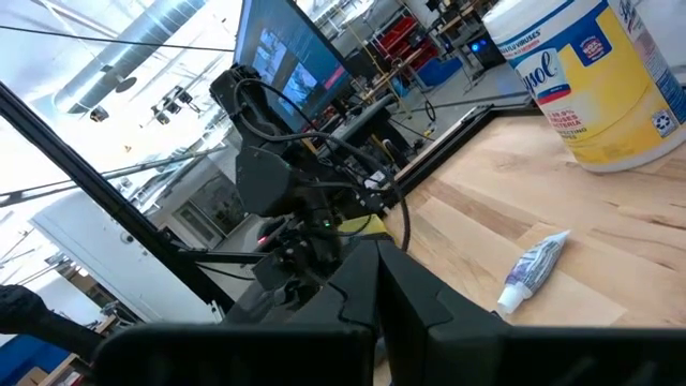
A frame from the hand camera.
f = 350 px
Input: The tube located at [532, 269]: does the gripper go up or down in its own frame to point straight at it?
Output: down
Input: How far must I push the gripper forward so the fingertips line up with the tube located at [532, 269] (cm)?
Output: around 18 cm
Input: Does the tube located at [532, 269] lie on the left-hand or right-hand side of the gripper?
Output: right
